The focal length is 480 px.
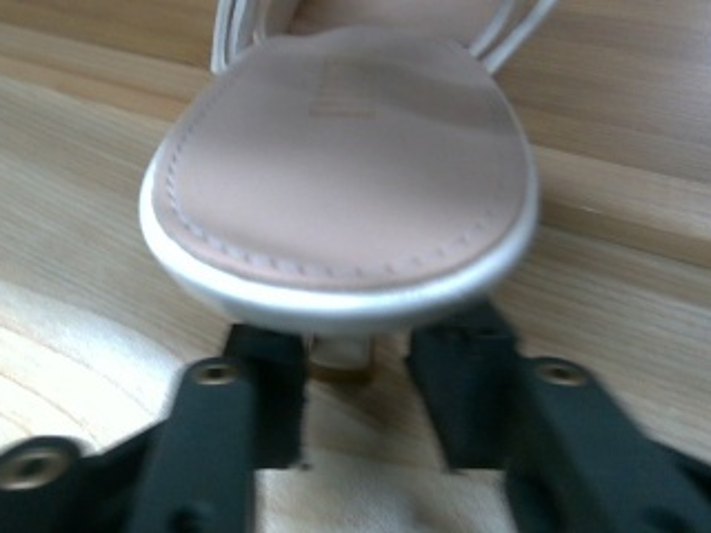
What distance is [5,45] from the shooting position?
179 millimetres

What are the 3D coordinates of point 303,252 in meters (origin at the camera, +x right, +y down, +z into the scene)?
(-0.008, -0.002, 0.076)

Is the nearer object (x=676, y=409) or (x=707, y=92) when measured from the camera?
(x=676, y=409)

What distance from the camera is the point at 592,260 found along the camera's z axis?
131mm

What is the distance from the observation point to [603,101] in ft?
0.527

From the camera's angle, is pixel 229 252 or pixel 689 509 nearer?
pixel 689 509

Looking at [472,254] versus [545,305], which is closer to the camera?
[472,254]

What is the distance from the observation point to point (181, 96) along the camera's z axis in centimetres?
16.1

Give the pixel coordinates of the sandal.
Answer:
[343, 189]

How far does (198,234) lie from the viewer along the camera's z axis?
0.077 m

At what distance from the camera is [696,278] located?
12.8 cm

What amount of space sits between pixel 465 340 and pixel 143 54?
0.560ft

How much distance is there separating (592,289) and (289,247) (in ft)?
0.283

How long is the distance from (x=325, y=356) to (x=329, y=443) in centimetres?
2.2

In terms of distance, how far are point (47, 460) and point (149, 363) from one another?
64 mm

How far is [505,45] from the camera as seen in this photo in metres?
0.174

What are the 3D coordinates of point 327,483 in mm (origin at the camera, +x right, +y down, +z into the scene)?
(-6, 45, 101)

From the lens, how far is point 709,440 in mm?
106
